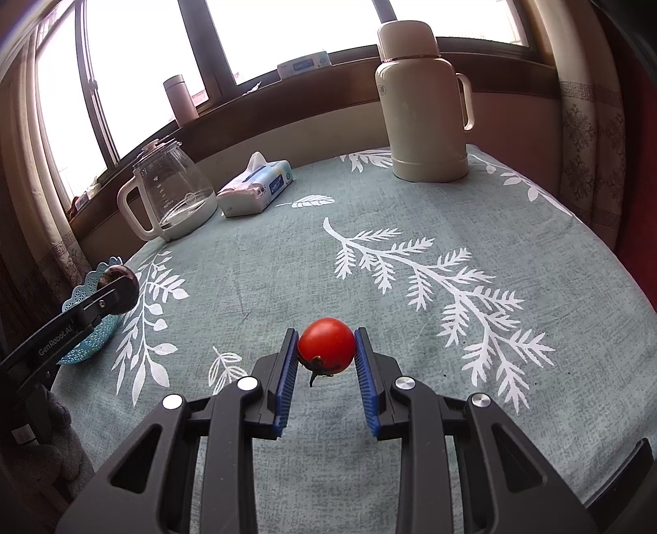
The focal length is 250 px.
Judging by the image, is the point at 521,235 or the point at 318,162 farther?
the point at 318,162

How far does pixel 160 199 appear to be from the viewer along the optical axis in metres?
0.42

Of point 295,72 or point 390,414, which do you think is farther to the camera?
point 295,72

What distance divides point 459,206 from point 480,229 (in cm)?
5.1

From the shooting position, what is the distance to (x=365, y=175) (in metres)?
0.40

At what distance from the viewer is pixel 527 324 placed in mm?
128

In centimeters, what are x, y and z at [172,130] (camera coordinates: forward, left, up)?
(62.0, 50.7, 46.4)

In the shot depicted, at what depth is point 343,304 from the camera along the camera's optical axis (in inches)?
7.70

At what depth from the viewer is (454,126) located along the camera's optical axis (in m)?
0.27

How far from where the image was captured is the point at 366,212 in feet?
0.95

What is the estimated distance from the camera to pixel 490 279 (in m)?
0.17

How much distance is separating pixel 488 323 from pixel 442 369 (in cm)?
4.6

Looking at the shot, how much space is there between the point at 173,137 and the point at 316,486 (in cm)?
78.2

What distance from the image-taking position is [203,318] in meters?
0.23

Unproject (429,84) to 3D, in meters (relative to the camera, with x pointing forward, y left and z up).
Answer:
(0.238, -0.131, 0.240)

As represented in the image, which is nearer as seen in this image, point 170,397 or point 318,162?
point 170,397

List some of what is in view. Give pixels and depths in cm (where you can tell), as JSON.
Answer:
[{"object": "red cherry tomato", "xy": [326, 344], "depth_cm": 10.8}, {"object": "basket", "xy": [88, 341]}, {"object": "passion fruit", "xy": [120, 272], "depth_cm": 15.5}]

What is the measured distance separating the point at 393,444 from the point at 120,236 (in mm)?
1024
